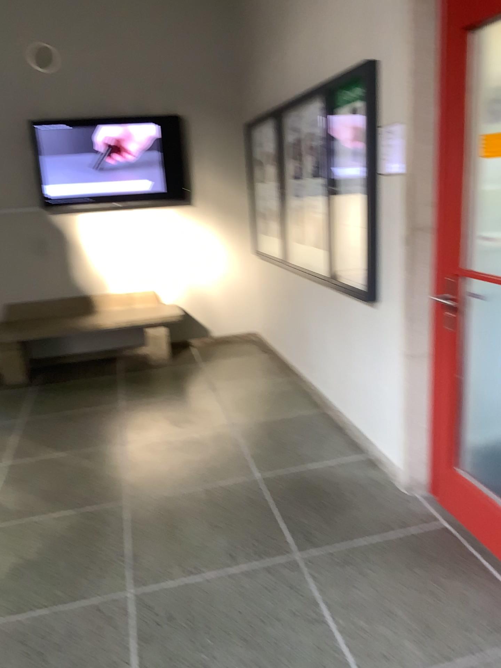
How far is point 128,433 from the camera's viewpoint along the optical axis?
3.60 m

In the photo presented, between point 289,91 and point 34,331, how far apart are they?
280 centimetres

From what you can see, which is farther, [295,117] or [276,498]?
[295,117]

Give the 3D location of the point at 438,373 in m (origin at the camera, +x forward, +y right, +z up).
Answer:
(2.39, 0.80, -0.18)

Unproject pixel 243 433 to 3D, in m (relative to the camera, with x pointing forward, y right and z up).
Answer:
(3.51, -0.06, -0.64)

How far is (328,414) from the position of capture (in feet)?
12.1

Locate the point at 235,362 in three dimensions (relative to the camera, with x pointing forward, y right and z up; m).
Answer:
(4.84, -0.14, -0.27)

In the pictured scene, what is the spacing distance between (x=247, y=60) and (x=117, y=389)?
3.08m

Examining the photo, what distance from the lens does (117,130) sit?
4797mm

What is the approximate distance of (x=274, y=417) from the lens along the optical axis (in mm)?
3709

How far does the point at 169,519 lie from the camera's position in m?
2.62

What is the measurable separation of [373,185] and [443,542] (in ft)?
5.46

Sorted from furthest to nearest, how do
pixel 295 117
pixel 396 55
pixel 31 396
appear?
pixel 31 396
pixel 295 117
pixel 396 55

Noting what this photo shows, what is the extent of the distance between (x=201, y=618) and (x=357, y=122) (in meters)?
2.34

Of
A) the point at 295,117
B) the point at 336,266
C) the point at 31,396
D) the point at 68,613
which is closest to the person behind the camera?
the point at 68,613

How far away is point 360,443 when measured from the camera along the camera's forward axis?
324 cm

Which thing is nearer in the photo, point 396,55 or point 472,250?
point 472,250

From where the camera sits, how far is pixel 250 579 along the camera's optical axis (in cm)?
220

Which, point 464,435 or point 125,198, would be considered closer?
point 464,435

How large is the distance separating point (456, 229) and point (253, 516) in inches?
61.1

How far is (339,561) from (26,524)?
1.49 m

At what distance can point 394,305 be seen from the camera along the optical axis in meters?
2.69

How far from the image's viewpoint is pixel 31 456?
3.36 m
